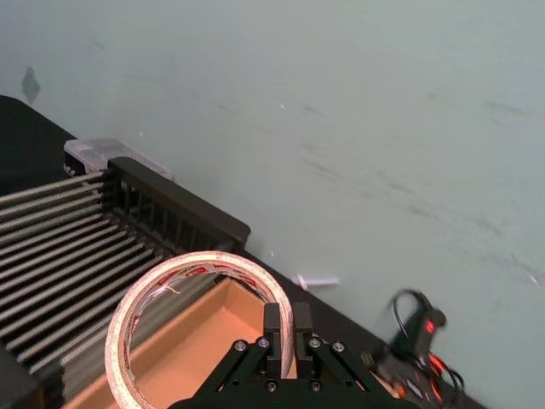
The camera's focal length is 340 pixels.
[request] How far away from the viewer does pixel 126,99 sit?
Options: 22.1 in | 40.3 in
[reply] 22.1 in
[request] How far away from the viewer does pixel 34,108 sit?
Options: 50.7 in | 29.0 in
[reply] 29.0 in
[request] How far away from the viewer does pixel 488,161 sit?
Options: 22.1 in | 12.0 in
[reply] 12.0 in
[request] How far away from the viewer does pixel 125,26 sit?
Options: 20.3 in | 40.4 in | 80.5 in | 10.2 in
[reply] 20.3 in
